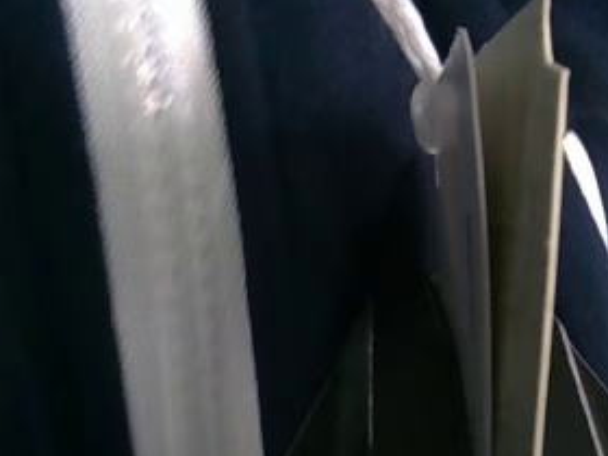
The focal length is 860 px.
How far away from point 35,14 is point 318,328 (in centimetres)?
4.2

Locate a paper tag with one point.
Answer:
[507,135]

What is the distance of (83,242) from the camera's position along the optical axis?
0.083m

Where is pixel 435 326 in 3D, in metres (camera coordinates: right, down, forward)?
(0.011, 0.008, 0.072)

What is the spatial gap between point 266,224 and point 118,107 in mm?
19

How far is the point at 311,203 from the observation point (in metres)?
0.091

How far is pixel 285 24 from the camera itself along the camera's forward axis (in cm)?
9.1

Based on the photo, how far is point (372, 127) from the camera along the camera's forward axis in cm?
9.4

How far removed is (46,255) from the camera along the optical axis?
0.082 metres

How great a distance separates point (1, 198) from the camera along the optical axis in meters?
0.080

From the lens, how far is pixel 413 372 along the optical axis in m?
0.069

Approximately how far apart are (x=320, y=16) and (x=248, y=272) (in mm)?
28

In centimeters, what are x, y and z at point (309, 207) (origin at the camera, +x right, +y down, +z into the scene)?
(0.1, -0.2, 9.1)

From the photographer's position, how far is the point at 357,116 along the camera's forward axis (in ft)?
0.305
